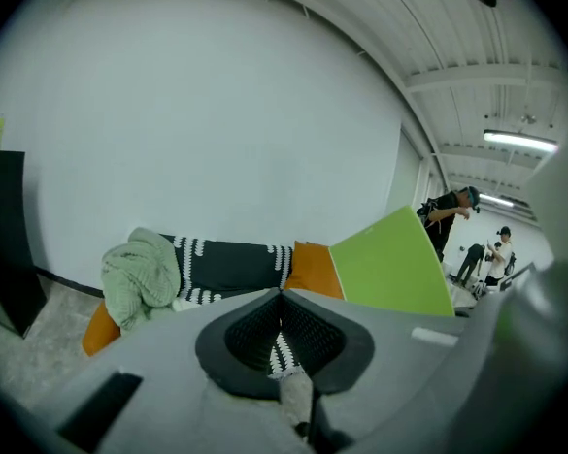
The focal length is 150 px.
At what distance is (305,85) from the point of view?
33.45 inches

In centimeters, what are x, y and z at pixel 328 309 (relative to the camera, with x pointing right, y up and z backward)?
(2.4, -4.4, -7.1)

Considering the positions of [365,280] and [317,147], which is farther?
[317,147]

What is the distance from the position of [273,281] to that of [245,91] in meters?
1.33

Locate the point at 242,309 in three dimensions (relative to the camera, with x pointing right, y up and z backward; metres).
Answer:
(-0.022, -0.045, -0.073)

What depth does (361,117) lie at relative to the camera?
116.2 cm

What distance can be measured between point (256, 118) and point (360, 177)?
3.638 ft

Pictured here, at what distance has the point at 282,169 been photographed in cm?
96.3

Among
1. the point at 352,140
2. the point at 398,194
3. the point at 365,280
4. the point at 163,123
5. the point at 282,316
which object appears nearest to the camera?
the point at 282,316

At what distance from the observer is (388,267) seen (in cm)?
18.3

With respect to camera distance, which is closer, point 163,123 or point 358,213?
point 163,123

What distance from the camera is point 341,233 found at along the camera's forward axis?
1399 mm

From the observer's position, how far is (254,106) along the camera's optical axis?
0.76 m

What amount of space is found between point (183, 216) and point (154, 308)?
1.691 feet

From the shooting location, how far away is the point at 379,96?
3.890ft

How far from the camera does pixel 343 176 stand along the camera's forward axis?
1226mm

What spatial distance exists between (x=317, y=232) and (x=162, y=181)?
117.4cm

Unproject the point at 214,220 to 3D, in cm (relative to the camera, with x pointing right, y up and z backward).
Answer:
(-43.3, 3.6, -85.4)

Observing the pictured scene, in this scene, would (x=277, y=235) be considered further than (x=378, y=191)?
No

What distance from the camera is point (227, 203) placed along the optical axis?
864 mm

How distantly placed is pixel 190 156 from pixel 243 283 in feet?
2.83

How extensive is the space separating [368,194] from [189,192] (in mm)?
1632

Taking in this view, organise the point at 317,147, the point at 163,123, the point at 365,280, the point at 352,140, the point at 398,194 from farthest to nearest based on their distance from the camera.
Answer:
the point at 398,194 → the point at 352,140 → the point at 317,147 → the point at 163,123 → the point at 365,280
